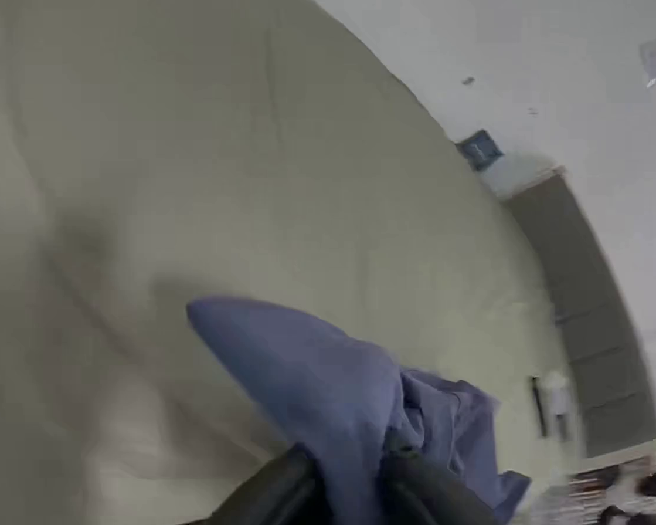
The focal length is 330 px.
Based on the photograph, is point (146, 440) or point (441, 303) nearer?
point (146, 440)

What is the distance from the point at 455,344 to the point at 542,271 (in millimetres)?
895

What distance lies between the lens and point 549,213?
1.157m

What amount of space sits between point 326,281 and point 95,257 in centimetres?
19.2

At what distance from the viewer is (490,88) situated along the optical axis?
1011 millimetres

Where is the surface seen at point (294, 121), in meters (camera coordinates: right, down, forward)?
(-0.042, -0.168, 0.375)

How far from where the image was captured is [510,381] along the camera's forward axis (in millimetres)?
538

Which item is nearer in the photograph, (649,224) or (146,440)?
(146,440)

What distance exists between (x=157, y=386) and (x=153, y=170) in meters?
0.147

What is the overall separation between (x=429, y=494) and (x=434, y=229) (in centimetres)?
52.1

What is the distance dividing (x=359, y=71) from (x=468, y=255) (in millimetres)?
476

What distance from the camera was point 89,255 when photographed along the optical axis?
0.540 feet

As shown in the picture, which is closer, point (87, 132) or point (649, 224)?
point (87, 132)

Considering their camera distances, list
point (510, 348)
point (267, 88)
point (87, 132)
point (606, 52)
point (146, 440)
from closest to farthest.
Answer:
point (146, 440), point (87, 132), point (267, 88), point (510, 348), point (606, 52)

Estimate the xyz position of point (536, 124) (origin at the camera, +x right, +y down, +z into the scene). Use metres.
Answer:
(0.821, -0.583, 1.098)

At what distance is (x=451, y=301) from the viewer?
1.560 ft

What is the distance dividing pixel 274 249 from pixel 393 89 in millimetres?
766

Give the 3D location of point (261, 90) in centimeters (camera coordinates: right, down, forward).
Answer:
(-8.0, -19.9, 35.1)

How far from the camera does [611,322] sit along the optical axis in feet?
2.675

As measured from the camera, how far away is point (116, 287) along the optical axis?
0.559 ft

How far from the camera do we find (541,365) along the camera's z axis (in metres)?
0.724

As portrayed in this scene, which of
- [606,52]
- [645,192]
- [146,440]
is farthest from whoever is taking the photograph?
[645,192]

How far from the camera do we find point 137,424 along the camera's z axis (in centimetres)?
14.8
